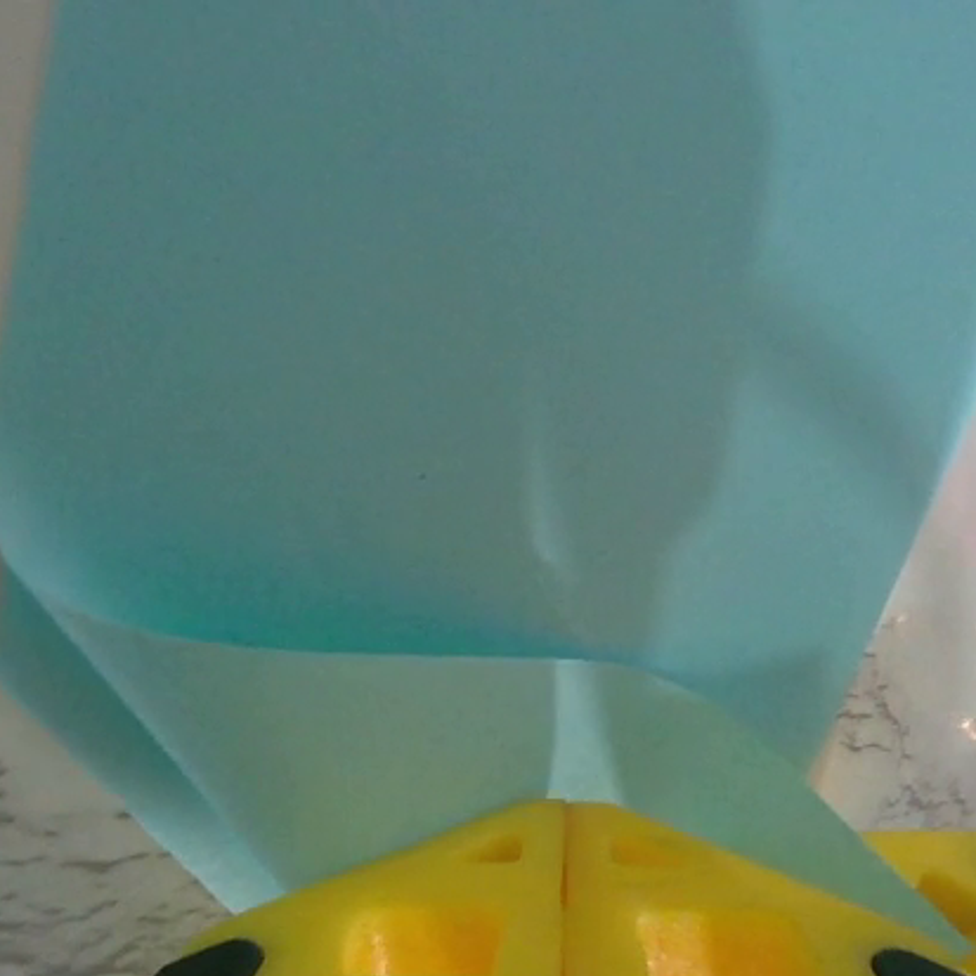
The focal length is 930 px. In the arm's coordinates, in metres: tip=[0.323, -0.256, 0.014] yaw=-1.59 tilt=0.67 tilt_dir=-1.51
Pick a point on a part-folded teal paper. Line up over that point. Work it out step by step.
Part-folded teal paper: at (495, 367)
Going straight down, the gripper lands at: (546, 833)
Gap right in the picture: about -0.005 m
Gap up in the picture: about 0.050 m
Picture right, in the arm's axes = (cos(yaw), sin(yaw)) = (cos(-1.59), sin(-1.59)) = (-0.019, -1.000)
Picture up, in the arm's axes = (-sin(yaw), cos(yaw)) = (1.000, -0.019)
Move = gap right * picture right + gap up * picture up = -0.005 * (-0.019, -1.000) + 0.050 * (1.000, -0.019) = (0.050, 0.004) m
Target = tip + move = (0.323, -0.256) + (0.050, 0.004) = (0.373, -0.252) m
Distance to move = sqrt(0.050^2 + 0.004^2) = 0.050 m
Lined up before the move (within 0.02 m)? 0.050 >= 0.02, so no
